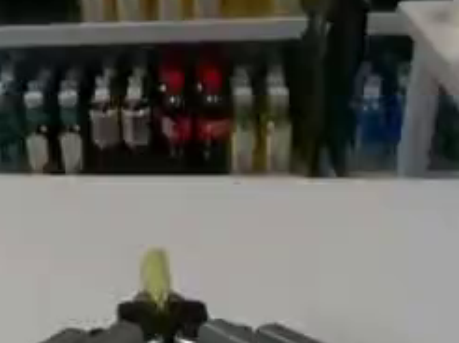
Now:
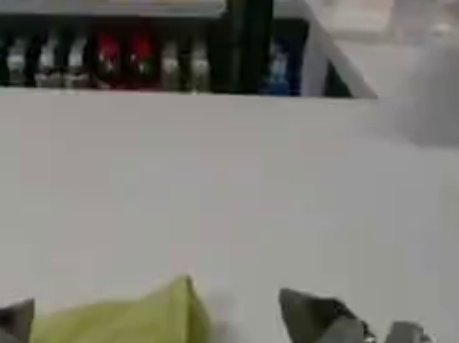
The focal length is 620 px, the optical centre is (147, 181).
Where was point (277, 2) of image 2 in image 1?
[371, 17]
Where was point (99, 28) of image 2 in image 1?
[160, 55]
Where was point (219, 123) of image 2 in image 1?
[333, 230]
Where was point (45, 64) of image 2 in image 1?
[100, 98]
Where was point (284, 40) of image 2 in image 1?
[380, 61]
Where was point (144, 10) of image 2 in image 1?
[212, 34]
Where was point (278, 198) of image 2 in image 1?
out of view
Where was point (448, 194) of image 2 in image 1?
out of view
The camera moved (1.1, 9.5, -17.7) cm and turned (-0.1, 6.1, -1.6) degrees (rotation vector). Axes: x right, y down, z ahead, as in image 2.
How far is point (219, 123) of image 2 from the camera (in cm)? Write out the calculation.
Same point in image 1: (333, 230)
Lens distortion: small
Without the rotation = (333, 230) rotated by (0.1, -6.1, 1.6) degrees = (262, 232)
Parallax in y = 232 - 123 = 109 px
Pixels from centre = 232 - 181 = 51 px
Depth = (focal length * move down - pixels from centre * move ahead) / parallax = (620 * 9.5 - 51 * (-17.7)) / 109 = (5890 - (-902.7)) / 109 = 6792.7 / 109 = 62.3 cm
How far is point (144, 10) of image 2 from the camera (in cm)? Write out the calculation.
Same point in image 1: (212, 34)
Lens distortion: small
Without the rotation = (212, 34) rotated by (0.1, -6.1, 1.6) degrees = (150, 35)
Parallax in y = 35 - 10 = 25 px
Pixels from centre = 35 - 181 = -146 px
Depth = (focal length * move down - pixels from centre * move ahead) / parallax = (620 * 9.5 - (-146) * (-17.7)) / 25 = (5890 - 2584.2) / 25 = 3305.8 / 25 = 132.2 cm
